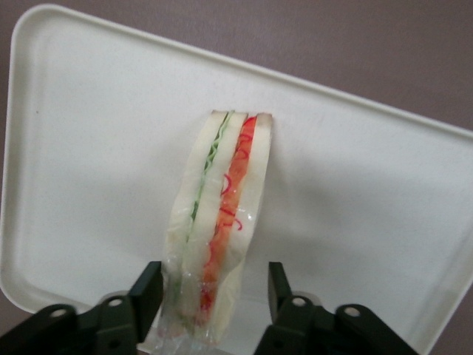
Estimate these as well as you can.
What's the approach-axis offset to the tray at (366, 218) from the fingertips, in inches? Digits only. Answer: 2.4
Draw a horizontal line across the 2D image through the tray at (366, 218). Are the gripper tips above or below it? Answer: below
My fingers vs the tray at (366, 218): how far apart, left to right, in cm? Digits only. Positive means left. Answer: -11.2
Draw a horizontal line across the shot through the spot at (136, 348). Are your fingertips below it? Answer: no
